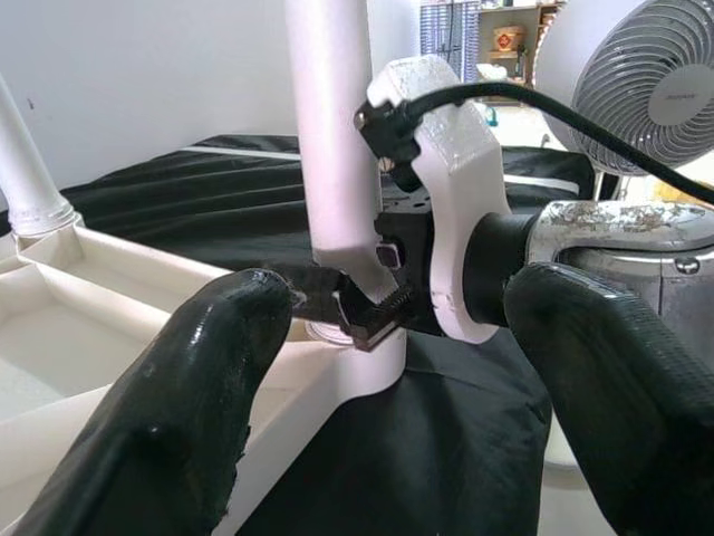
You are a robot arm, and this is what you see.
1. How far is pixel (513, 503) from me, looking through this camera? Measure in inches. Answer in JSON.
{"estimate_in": 8.0}
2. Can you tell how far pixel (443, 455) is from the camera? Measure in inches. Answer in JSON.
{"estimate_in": 8.8}
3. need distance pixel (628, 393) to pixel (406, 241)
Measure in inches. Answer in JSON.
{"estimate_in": 4.9}
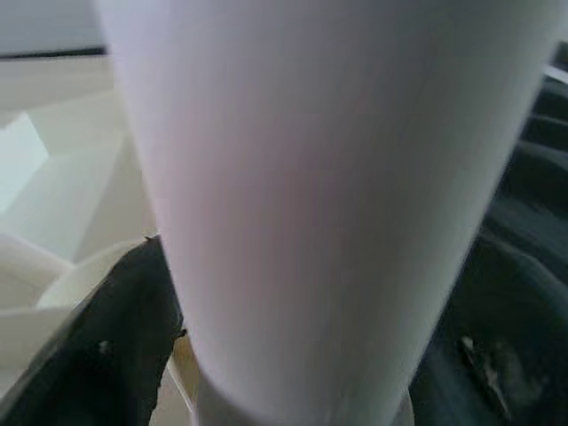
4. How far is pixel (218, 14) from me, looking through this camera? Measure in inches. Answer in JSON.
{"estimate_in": 1.5}
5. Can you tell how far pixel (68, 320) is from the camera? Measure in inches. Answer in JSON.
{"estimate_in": 2.5}
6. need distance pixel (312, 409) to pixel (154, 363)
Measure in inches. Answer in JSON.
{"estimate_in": 1.2}
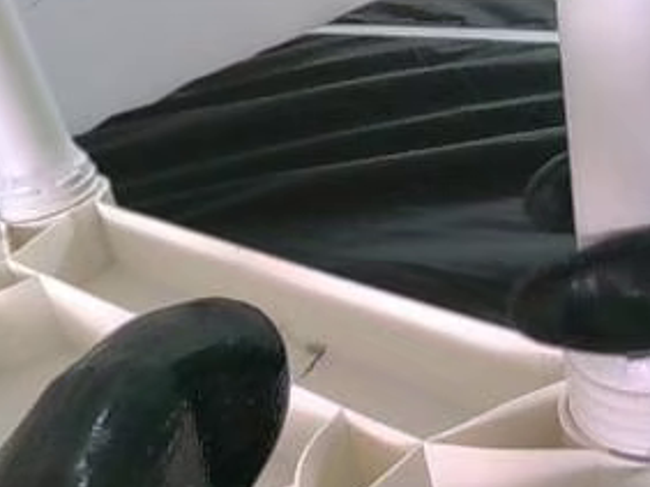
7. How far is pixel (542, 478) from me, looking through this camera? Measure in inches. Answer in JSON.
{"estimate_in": 8.4}
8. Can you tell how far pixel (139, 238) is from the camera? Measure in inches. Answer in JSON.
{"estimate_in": 15.9}
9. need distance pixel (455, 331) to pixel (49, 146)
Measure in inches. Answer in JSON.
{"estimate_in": 8.3}
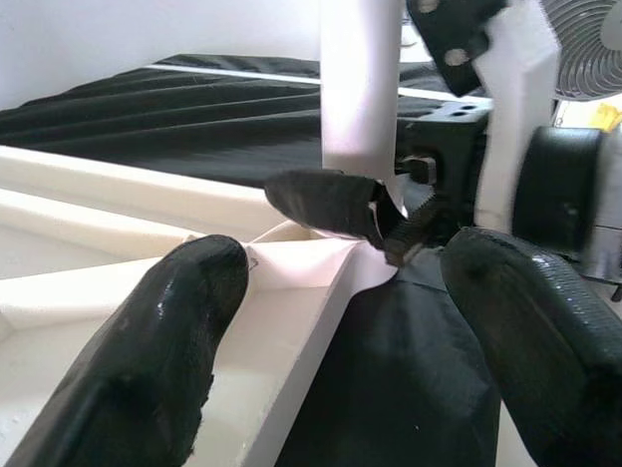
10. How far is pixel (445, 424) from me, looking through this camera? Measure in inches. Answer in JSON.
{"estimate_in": 7.4}
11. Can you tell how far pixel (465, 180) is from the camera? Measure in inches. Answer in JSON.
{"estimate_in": 5.5}
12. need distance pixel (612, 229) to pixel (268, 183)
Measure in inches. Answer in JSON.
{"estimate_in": 4.8}
